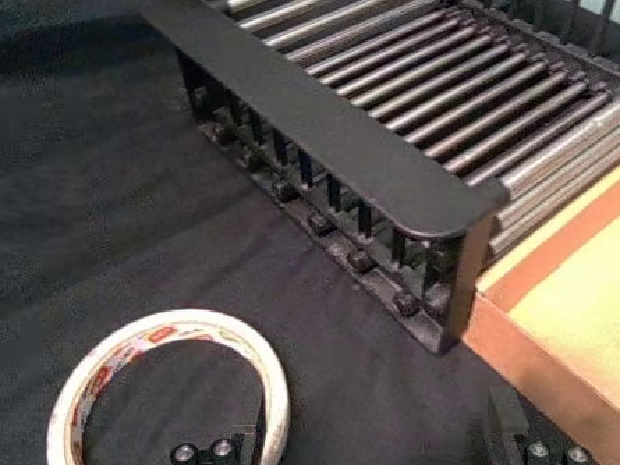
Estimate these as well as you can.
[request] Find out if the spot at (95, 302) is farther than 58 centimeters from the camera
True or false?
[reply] False
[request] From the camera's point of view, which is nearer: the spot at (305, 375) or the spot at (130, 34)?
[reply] The spot at (305, 375)
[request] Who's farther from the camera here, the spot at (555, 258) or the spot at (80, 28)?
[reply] The spot at (80, 28)
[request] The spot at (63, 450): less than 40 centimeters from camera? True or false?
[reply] True
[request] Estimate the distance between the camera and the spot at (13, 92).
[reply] Approx. 41 centimeters
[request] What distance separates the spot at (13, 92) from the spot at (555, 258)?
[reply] Approx. 38 centimeters
